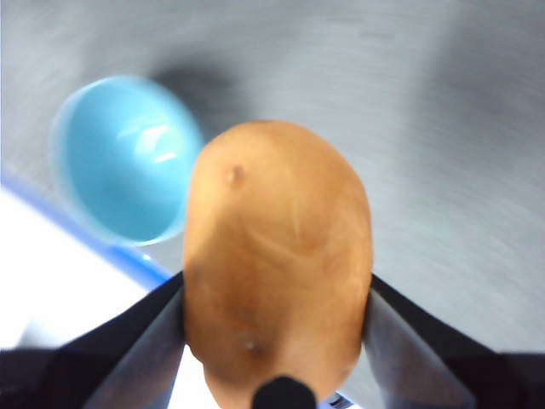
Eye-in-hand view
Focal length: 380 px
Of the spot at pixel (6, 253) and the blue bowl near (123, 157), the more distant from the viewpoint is the spot at pixel (6, 253).
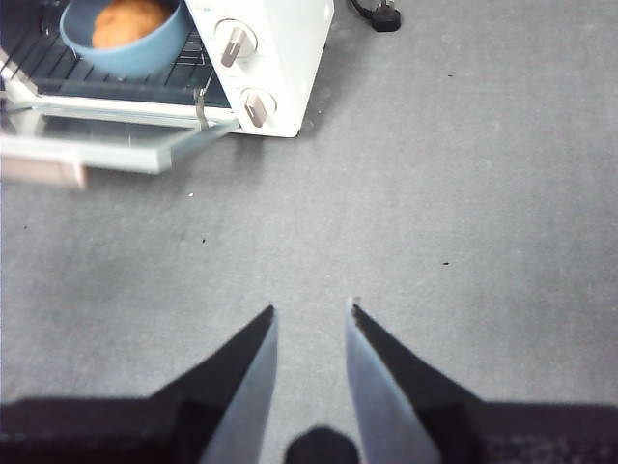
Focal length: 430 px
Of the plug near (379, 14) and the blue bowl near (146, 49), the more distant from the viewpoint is the plug.
